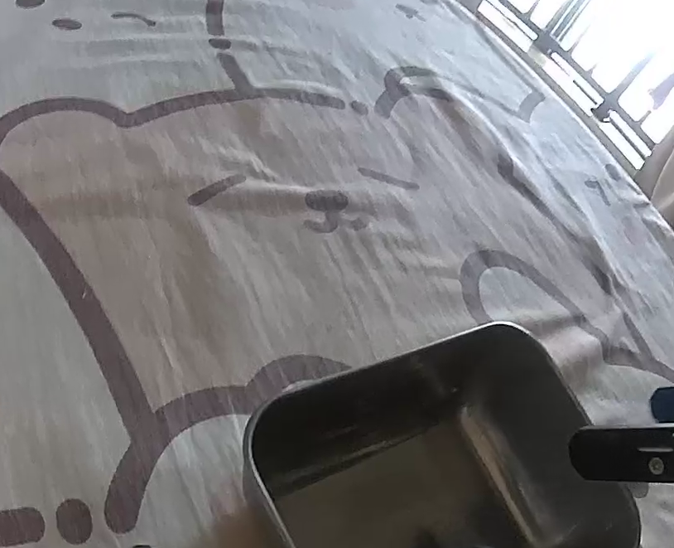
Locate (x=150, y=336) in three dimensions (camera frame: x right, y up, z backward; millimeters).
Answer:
(-72, -22, -230)

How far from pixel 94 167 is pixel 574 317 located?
26.8 centimetres

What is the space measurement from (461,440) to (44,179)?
21.9 cm

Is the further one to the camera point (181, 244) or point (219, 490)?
point (181, 244)

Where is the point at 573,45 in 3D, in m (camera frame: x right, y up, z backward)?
(1.049, 1.080, -2.534)

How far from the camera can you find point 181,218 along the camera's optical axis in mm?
274

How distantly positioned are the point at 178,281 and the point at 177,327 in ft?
0.075

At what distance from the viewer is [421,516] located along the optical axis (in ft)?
0.735

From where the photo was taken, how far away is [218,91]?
34.6 cm

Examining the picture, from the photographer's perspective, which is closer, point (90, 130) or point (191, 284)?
point (191, 284)

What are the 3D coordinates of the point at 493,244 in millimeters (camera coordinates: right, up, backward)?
(90, 19, -351)

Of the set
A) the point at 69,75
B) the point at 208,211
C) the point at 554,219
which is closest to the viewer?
the point at 208,211

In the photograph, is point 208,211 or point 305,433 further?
point 208,211

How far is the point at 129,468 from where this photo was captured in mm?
194

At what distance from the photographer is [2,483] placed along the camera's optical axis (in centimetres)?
17.3

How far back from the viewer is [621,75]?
93.15 inches

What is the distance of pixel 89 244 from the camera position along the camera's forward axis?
0.809 ft

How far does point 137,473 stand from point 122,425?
19mm

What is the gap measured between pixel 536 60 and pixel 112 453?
8.955 feet

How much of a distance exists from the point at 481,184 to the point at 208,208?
0.606ft

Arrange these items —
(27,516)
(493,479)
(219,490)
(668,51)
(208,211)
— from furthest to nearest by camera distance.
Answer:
1. (668,51)
2. (208,211)
3. (493,479)
4. (219,490)
5. (27,516)

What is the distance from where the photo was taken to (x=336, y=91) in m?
0.392

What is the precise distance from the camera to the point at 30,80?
300mm
